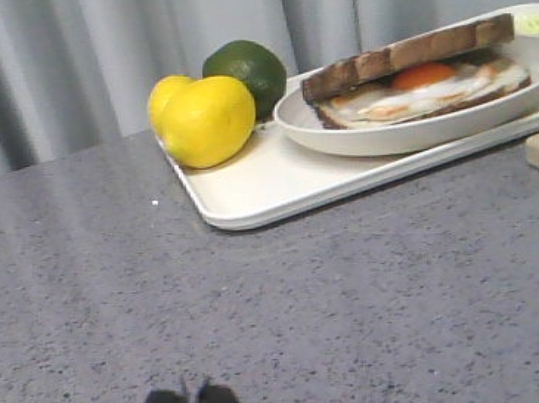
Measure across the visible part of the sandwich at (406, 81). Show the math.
Actual size ≈ 13.6 cm
Opposite edges: (314, 108), (501, 54)
Size in pixels = √((501 - 314)² + (108 - 54)²) = 195 px
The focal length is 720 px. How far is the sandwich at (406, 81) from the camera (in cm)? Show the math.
Distance from the camera = focal length · actual size / size in pixels = 720 · 13.6 / 195 = 50.2 cm
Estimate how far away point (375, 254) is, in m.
0.376
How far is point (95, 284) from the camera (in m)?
0.441
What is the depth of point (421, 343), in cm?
30.0
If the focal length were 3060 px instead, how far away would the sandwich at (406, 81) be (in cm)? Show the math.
Distance from the camera = focal length · actual size / size in pixels = 3060 · 13.6 / 195 = 213.4 cm
